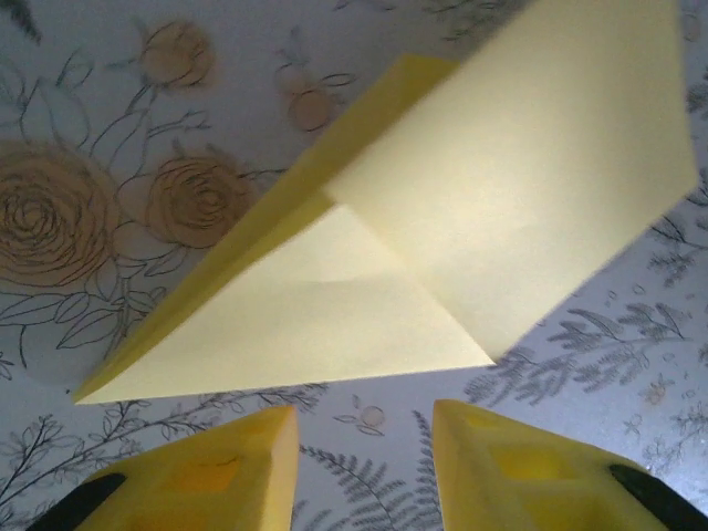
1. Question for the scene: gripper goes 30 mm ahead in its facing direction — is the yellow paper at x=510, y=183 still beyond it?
Yep.
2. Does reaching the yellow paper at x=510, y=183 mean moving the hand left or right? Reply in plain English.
I'm going with right.
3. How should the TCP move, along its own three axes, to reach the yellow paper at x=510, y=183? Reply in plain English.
Go 43 mm to the right, 39 mm up and 54 mm forward.
